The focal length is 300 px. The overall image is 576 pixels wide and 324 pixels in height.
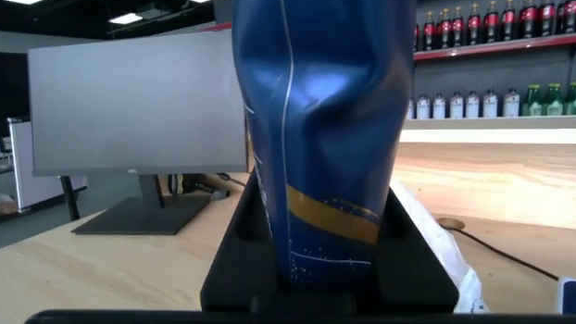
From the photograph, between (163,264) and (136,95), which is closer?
(163,264)

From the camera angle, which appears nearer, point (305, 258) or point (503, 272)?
point (305, 258)

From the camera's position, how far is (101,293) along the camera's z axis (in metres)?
0.420

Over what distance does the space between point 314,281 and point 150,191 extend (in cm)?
67.6

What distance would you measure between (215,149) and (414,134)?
36.3 cm

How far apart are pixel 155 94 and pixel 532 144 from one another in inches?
26.64

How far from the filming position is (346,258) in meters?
0.065

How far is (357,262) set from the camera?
0.220ft

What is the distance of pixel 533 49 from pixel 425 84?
1.739ft

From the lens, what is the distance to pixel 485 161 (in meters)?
0.503

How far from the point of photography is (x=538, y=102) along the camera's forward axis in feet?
4.931

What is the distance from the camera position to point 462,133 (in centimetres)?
44.0

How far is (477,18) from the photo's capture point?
1.547 m

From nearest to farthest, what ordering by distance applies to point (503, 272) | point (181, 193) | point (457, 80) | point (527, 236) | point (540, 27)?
point (503, 272) < point (527, 236) < point (181, 193) < point (540, 27) < point (457, 80)

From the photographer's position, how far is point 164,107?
24.23 inches

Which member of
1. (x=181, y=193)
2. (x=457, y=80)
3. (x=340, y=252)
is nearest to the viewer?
(x=340, y=252)

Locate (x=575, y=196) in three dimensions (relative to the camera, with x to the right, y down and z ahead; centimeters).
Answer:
(44.3, 5.3, 46.4)

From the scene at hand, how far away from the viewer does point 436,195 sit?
0.557 m

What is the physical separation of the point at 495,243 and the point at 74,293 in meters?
0.625

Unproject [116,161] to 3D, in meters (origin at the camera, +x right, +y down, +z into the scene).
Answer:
(-0.362, -0.001, 0.637)

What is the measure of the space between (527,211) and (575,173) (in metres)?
0.087

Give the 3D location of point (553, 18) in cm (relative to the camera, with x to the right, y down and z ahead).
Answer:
(125.6, -68.0, 142.3)

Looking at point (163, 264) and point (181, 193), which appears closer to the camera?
point (163, 264)
